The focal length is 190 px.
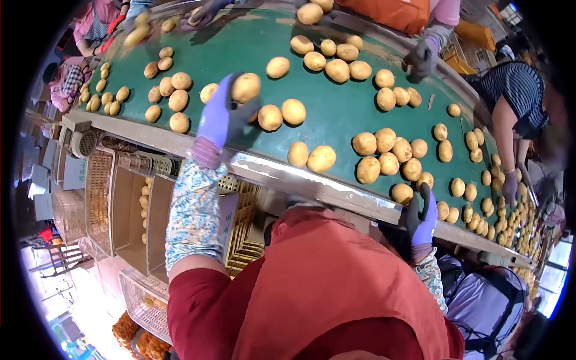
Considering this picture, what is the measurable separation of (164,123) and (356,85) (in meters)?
0.524

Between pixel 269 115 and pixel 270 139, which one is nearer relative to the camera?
pixel 269 115

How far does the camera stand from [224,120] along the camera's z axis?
249mm

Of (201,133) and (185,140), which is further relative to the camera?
(185,140)

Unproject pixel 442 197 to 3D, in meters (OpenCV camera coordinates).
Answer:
(0.437, 0.028, 0.427)

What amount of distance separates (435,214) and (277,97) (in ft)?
1.532

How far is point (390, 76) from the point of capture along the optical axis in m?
0.371

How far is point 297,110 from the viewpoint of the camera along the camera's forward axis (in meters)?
0.366

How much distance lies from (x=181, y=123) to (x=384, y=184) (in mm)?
519

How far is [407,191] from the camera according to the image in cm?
38.7

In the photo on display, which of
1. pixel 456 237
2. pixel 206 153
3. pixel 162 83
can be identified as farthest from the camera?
pixel 456 237

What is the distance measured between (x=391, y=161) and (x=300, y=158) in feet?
0.673

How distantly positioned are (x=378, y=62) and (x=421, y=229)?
18.29 inches

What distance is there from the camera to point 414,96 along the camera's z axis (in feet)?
1.243

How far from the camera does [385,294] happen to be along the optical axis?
0.190 m

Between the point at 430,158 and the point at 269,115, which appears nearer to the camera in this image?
the point at 269,115

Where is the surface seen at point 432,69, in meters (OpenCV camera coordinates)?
(0.388, -0.338, 0.335)

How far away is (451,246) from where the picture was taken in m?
1.086

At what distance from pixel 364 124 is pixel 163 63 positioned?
0.599 metres

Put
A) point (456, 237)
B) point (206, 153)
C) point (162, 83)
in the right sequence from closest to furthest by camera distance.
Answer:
point (206, 153) < point (162, 83) < point (456, 237)

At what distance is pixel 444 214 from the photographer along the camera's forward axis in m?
0.396

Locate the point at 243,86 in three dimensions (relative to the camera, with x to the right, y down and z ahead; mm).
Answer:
(-85, -159, 249)

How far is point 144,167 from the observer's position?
69.6 cm
